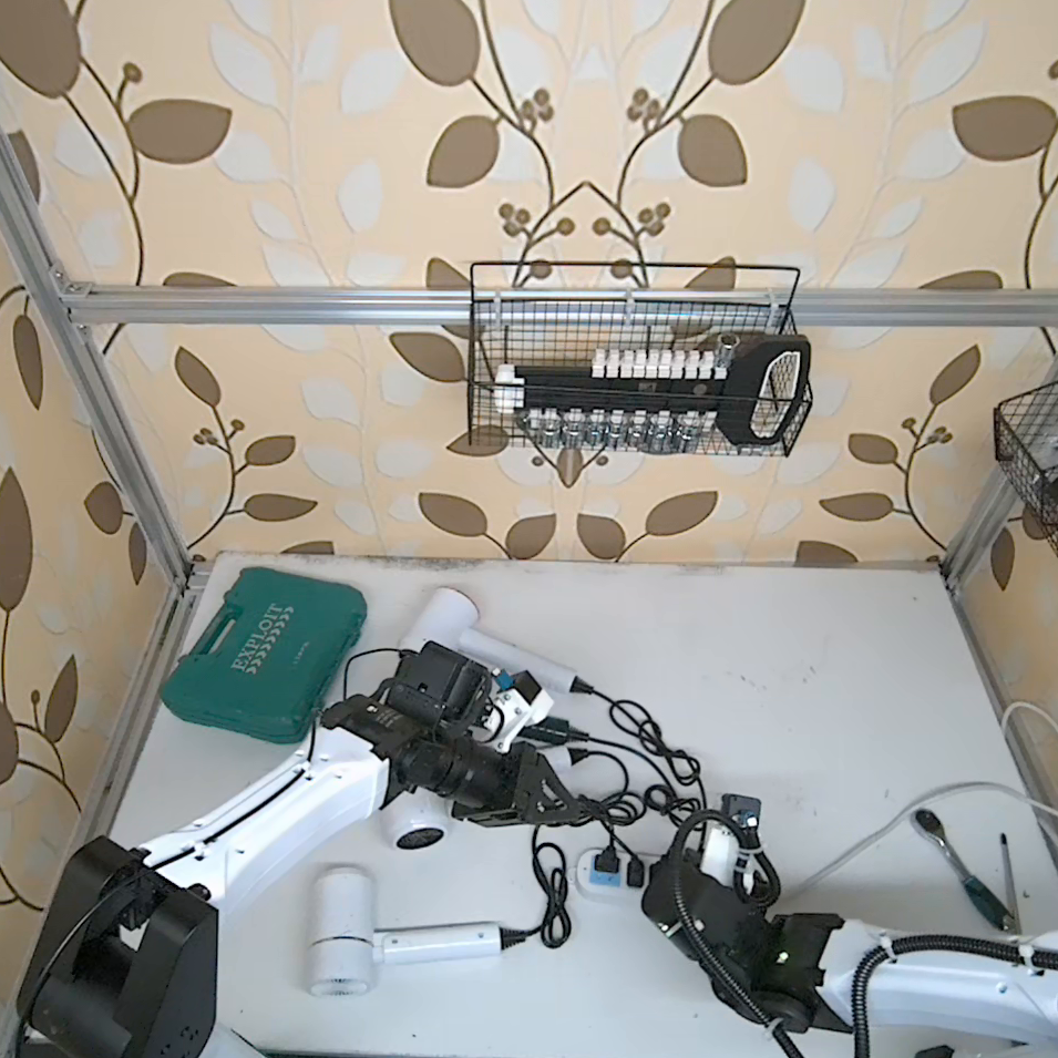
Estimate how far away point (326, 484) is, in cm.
115.8
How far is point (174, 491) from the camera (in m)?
1.176
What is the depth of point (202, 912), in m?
0.443
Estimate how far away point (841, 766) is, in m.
1.011
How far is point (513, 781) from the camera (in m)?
0.719
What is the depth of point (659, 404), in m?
0.873
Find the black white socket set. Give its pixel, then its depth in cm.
(758, 391), 85.7 cm
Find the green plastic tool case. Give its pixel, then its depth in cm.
(264, 658), 105.6 cm
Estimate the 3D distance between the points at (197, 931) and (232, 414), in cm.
81.6
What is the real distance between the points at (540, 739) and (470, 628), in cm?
19.1
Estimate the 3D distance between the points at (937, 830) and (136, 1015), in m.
0.849
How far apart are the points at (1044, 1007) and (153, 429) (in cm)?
112.7
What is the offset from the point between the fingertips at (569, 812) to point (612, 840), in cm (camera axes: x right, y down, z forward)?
4.9, 4.2, 6.4
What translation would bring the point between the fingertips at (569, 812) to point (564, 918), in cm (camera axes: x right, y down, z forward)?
-0.1, 13.1, 8.2
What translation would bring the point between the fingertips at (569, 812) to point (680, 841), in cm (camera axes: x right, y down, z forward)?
8.2, -0.3, -13.4
